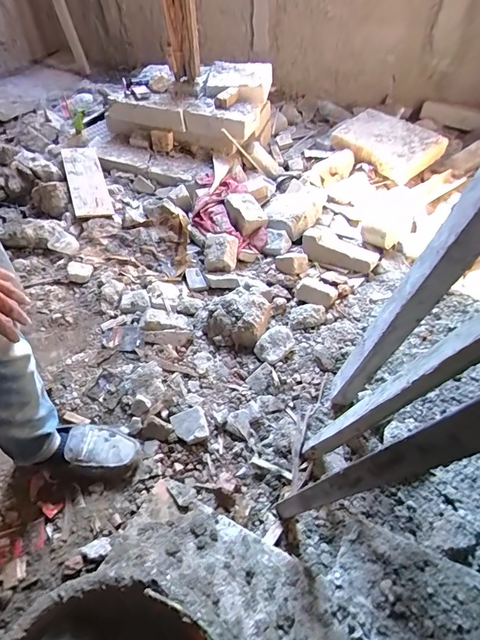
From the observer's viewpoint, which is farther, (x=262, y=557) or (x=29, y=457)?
(x=29, y=457)

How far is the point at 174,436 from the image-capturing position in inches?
32.20

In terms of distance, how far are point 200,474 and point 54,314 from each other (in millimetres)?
625

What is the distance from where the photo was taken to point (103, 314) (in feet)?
3.437

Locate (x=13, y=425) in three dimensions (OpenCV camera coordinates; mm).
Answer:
(-392, 183, 629)

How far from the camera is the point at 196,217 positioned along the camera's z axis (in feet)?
4.291

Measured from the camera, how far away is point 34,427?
69.3 cm

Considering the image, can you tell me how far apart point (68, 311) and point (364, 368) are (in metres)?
0.821

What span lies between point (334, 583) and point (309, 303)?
2.293ft

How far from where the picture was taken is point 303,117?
206.2 cm

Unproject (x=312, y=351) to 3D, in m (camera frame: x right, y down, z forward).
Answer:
(0.192, 0.083, 0.968)

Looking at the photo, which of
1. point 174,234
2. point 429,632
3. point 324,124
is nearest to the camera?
point 429,632

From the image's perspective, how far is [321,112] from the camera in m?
2.011

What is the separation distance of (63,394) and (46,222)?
646mm

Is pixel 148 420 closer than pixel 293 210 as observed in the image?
Yes

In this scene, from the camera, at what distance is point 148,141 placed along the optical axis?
154.0 centimetres

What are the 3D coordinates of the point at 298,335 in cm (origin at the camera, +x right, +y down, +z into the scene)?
(16.3, 4.4, 101.2)

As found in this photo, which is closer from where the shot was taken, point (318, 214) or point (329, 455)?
point (329, 455)

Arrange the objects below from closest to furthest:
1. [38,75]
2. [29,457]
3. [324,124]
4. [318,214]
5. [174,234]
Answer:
[29,457] → [174,234] → [318,214] → [324,124] → [38,75]

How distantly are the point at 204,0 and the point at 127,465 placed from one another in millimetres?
2261

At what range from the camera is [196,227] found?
1.284 meters

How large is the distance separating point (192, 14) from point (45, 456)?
5.181 ft

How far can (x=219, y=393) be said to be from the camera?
0.909 m
